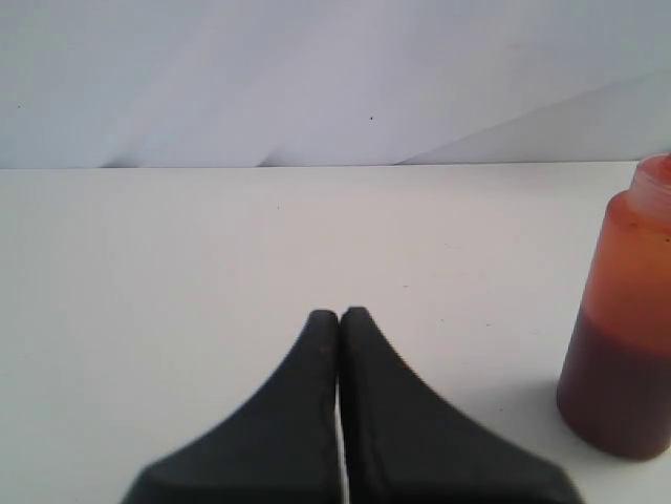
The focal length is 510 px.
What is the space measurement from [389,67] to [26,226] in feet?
1.41

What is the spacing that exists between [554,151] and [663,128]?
124mm

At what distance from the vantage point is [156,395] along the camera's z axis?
352 millimetres

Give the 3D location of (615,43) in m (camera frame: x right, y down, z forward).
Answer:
(0.310, -0.203, 0.572)

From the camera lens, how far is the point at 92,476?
302 millimetres

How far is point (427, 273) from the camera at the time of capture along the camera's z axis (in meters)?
0.46

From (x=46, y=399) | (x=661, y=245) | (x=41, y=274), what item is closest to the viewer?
(x=661, y=245)

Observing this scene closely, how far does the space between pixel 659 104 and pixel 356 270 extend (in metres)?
0.43

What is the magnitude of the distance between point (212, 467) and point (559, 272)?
1.454 ft

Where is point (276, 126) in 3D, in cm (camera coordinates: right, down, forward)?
(-7.0, -12.4, 62.8)

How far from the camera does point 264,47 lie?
22.61 inches

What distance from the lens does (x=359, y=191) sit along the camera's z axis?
0.60 m

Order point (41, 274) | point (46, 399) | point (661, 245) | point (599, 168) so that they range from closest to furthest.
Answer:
point (661, 245), point (46, 399), point (41, 274), point (599, 168)

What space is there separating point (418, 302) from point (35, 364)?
0.961 feet

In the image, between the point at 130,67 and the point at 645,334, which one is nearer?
the point at 645,334

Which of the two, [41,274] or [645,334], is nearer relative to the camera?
[645,334]

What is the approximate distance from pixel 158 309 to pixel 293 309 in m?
0.11

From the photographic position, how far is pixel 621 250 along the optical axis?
23.6 cm

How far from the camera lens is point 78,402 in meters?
0.35

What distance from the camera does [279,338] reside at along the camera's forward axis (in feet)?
1.29

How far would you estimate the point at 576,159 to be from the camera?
0.65m

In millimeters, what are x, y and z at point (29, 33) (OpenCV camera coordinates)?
(-333, -214, 572)
